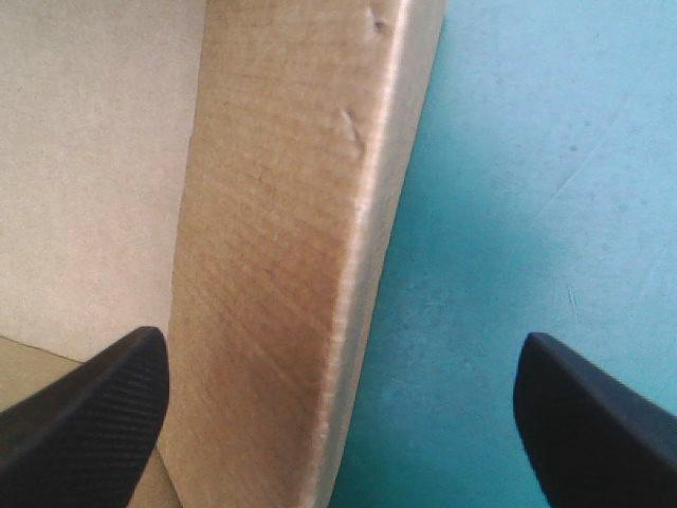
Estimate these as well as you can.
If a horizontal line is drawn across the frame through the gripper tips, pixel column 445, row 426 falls below it.
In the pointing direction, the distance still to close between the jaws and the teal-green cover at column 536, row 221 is 3.4 in.
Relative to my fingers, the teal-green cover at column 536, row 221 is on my right.
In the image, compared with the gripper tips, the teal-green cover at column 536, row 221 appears higher.
